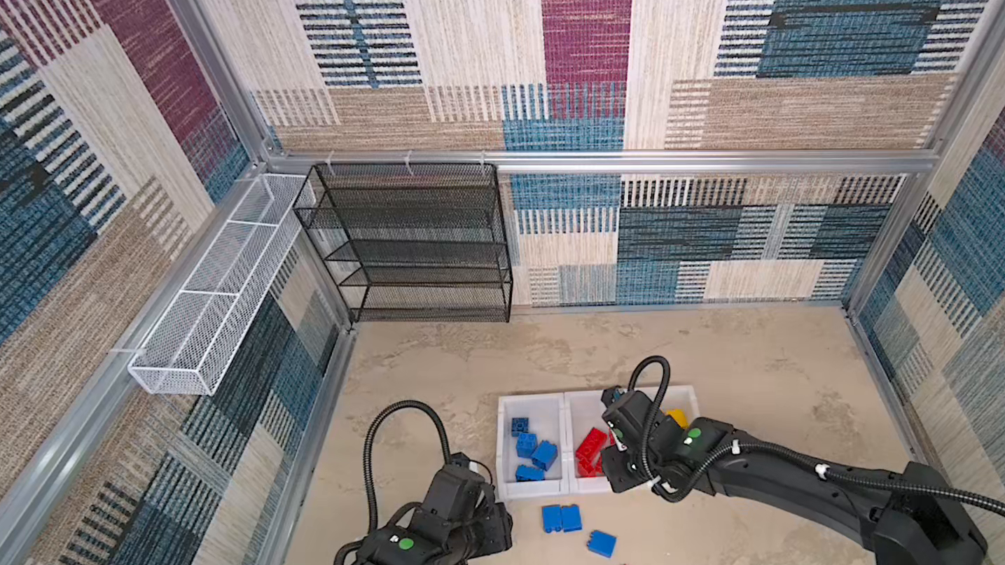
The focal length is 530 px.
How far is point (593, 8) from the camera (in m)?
0.78
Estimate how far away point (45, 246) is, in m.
0.57
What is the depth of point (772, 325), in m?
1.20
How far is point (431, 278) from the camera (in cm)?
118.5
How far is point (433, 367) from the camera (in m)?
1.14
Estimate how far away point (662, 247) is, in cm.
115.2
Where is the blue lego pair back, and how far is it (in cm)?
(562, 519), 89.7 cm
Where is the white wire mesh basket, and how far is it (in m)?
(202, 330), 0.738 m
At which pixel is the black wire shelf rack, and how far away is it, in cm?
(402, 241), 111.4 cm
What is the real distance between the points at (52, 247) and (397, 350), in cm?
61.9
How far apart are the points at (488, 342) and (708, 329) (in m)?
0.49
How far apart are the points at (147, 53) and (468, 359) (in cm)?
68.4
